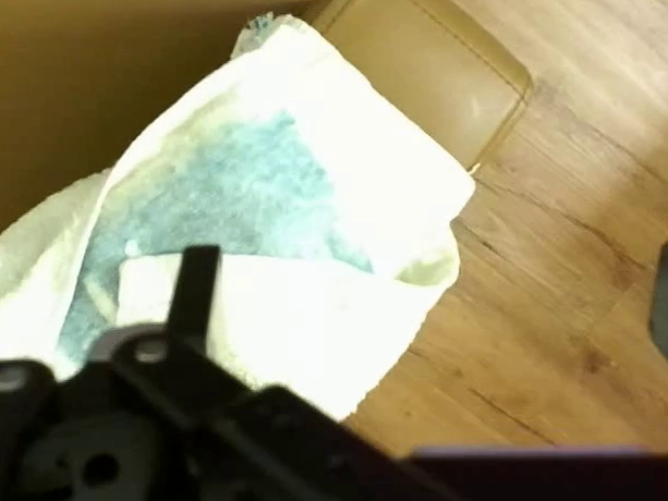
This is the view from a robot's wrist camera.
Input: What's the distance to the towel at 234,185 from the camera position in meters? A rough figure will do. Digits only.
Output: 0.33
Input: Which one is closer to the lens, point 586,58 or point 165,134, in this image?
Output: point 165,134
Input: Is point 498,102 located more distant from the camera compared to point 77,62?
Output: Nope.
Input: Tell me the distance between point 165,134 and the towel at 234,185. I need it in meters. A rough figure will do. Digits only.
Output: 0.04
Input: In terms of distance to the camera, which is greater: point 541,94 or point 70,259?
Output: point 541,94
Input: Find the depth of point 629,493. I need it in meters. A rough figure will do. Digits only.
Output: 0.09
